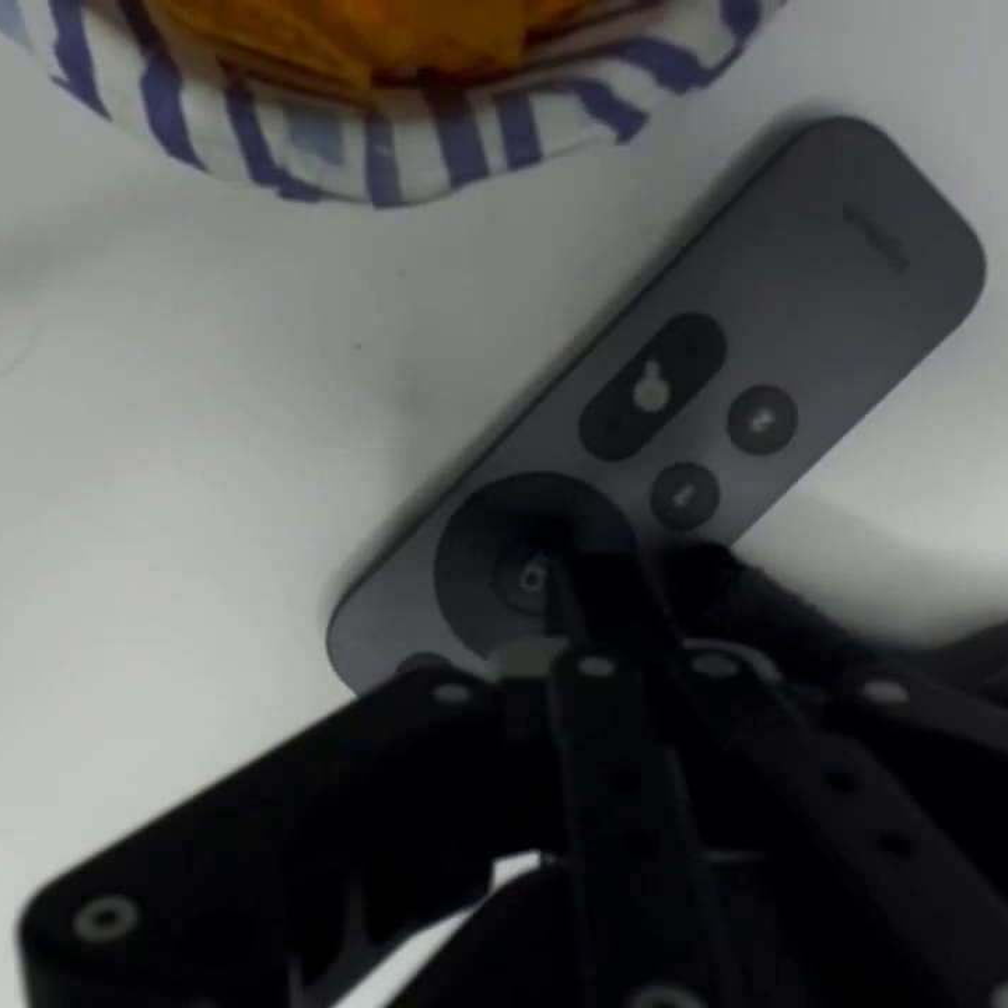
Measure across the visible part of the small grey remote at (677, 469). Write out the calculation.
True size ≈ 4.8 cm
Edges: (570, 364), (743, 534)
Apparent size = sqrt((743 - 570)^2 + (534 - 364)^2) = 243 px
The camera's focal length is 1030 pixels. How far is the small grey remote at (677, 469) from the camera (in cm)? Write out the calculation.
Depth = focal length * true size / apparent size = 1030 * 4.8 / 243 = 20.3 cm
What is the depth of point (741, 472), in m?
0.196
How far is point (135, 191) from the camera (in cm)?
18.8
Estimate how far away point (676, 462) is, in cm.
19.6
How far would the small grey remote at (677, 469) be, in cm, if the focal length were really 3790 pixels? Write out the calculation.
Depth = focal length * true size / apparent size = 3790 * 4.8 / 243 = 74.9 cm
